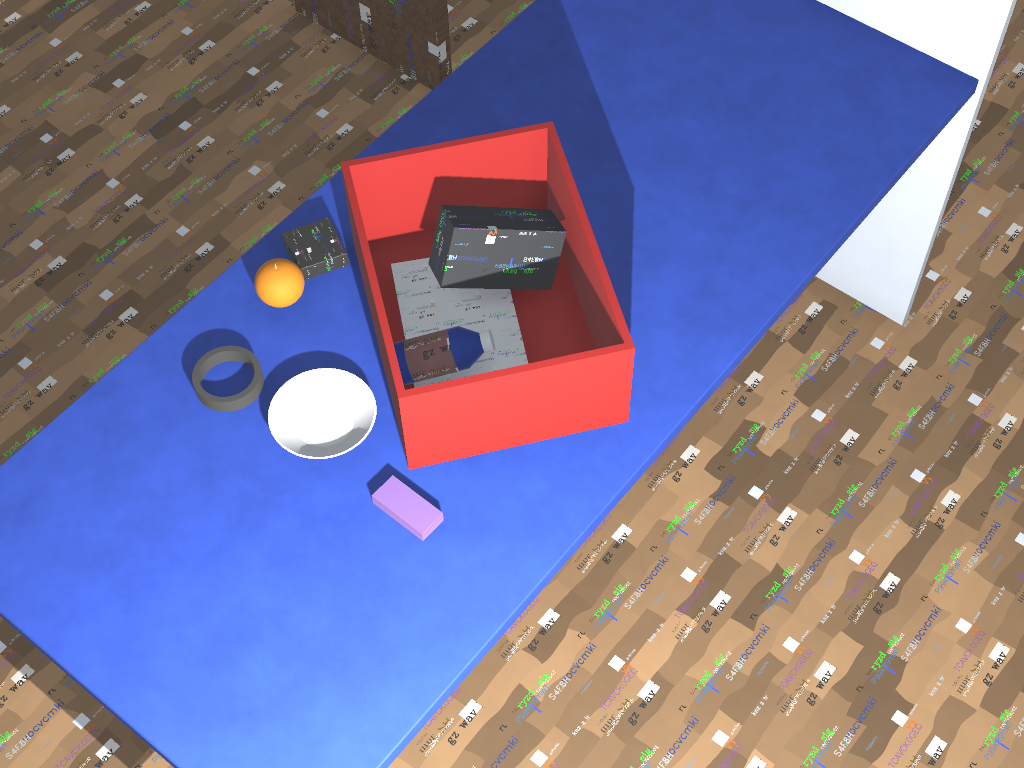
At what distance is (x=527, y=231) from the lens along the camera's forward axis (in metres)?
2.00

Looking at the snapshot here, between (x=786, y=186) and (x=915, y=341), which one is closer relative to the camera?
(x=786, y=186)

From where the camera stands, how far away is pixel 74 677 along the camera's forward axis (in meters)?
1.78

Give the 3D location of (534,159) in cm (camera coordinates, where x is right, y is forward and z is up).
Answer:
(3.2, 209.2, 31.8)

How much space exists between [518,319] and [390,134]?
41.0 cm

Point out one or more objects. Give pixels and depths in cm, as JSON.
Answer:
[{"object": "block", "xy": [407, 508], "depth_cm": 188.3}, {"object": "plate", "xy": [322, 413], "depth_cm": 198.5}]

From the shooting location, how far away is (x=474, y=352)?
1952mm

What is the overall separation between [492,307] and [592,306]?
5.99 inches

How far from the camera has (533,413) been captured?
74.80 inches

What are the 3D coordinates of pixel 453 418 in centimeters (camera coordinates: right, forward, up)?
(-7.4, 186.3, -4.4)

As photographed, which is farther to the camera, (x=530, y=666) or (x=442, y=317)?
(x=530, y=666)

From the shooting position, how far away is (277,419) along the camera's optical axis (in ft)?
6.45

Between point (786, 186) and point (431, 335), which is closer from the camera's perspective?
point (431, 335)

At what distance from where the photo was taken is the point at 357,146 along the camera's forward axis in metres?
3.14

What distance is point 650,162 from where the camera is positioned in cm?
223.4

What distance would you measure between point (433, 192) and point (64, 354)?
1.08m

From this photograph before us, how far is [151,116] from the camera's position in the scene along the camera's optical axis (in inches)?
125.79

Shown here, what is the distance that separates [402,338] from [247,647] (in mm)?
491
